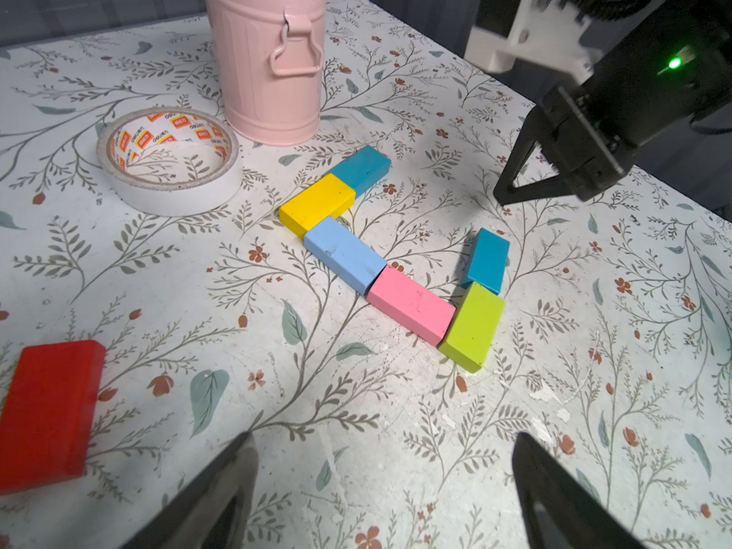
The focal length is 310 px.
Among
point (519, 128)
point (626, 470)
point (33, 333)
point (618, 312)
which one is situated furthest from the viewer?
point (519, 128)

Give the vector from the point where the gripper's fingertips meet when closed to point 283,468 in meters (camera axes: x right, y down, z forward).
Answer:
(-0.050, 0.048, 0.074)

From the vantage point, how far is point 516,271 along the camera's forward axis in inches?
10.95

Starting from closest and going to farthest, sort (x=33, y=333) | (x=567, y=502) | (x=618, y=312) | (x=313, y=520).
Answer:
(x=567, y=502), (x=313, y=520), (x=33, y=333), (x=618, y=312)

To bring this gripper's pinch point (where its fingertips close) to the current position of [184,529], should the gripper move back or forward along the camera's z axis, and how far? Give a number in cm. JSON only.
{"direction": "back", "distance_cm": 3.0}

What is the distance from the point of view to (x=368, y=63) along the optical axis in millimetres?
426

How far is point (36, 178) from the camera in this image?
0.232 m

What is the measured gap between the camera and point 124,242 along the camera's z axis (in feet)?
0.721

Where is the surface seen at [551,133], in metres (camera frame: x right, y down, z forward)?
(0.126, -0.090, 0.202)

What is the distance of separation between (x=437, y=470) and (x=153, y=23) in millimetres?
545

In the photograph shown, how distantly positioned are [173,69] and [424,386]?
380 millimetres

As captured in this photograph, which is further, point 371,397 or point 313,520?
point 371,397

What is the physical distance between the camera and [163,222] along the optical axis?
233mm

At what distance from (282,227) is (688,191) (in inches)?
24.58

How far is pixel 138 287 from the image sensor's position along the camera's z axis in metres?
0.206

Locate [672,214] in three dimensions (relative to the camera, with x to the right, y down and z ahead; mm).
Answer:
(405, -74, 383)

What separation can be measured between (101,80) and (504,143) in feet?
1.426

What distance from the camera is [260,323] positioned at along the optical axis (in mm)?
208

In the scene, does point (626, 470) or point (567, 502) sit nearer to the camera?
point (567, 502)

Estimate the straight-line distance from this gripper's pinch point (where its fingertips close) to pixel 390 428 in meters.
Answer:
0.102

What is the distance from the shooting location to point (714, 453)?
0.220m

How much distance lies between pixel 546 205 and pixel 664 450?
0.766 feet

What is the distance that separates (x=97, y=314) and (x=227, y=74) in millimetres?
196

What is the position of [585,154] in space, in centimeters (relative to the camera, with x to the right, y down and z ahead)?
(13.0, -6.6, 17.5)

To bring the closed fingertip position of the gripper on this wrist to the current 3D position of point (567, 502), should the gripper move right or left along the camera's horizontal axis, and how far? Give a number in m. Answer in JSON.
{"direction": "right", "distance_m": 0.039}

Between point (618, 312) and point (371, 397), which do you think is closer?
point (371, 397)

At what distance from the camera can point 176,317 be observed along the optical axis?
0.657ft
